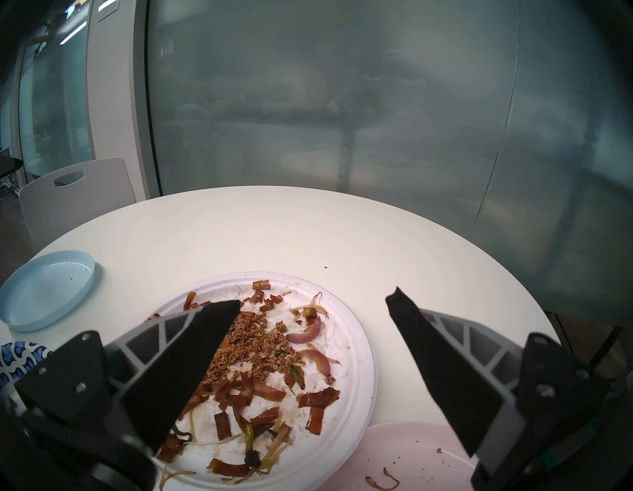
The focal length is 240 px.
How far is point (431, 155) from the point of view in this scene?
68.3 centimetres

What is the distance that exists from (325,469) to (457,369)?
5.64 inches

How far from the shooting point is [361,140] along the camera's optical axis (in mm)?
739

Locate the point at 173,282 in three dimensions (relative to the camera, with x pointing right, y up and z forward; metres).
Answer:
(-0.202, -0.060, 0.333)

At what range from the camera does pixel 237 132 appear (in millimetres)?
886

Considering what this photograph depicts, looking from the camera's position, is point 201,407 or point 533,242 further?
point 533,242

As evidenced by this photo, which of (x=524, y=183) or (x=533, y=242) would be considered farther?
(x=533, y=242)

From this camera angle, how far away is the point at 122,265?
13.95 inches

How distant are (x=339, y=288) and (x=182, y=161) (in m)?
1.043

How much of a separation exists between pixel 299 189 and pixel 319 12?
539 mm

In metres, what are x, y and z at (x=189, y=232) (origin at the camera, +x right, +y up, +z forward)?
(-0.245, 0.015, 0.461)

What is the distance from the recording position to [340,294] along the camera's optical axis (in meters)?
0.335

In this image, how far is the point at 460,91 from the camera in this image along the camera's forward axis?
1.904 feet

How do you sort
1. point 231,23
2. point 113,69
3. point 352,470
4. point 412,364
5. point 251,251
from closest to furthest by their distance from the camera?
point 352,470, point 412,364, point 251,251, point 231,23, point 113,69

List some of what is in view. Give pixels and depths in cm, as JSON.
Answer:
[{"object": "pink plate", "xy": [411, 452], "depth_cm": 16.4}]

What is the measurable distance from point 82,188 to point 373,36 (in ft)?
3.652

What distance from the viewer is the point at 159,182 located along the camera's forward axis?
1.164 m

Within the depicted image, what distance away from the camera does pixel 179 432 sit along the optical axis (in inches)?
6.44
